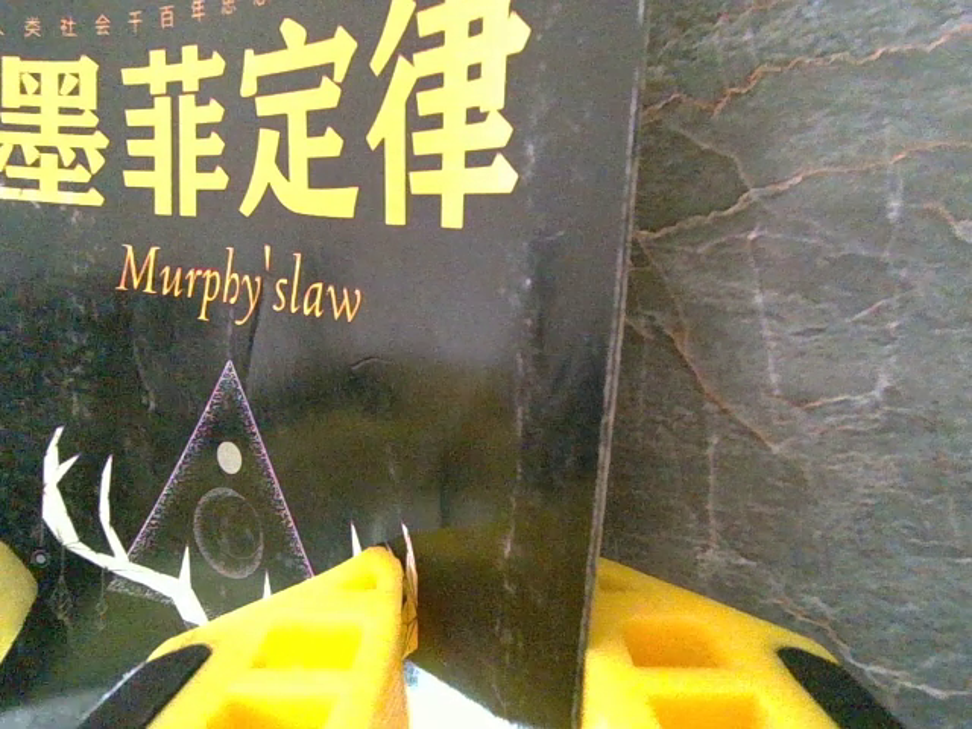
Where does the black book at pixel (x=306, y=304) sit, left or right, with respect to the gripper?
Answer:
left
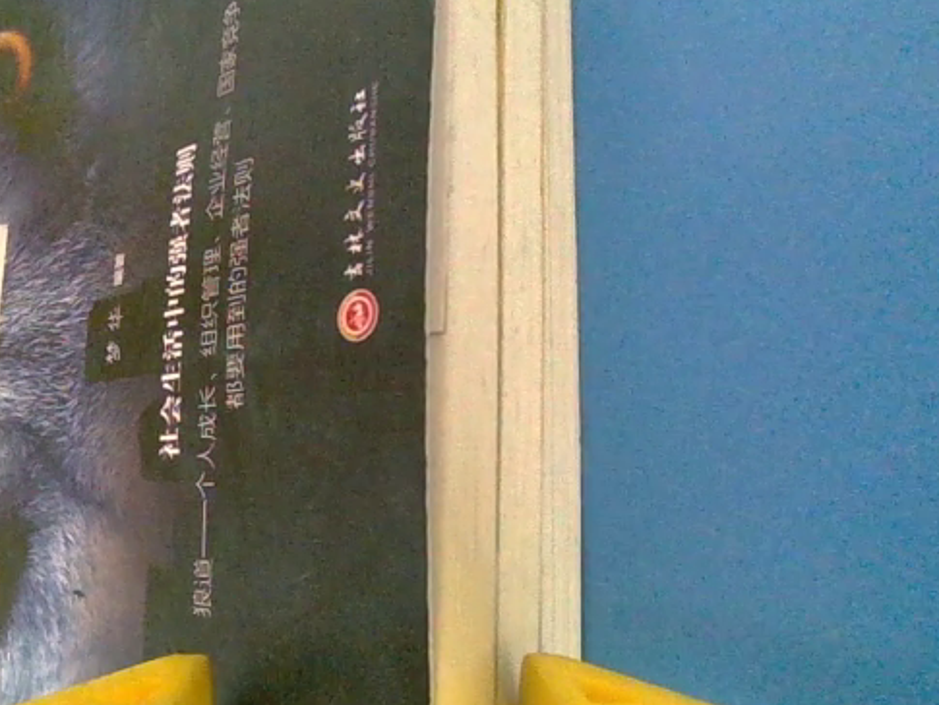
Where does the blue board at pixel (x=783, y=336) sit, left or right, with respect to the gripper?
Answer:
right
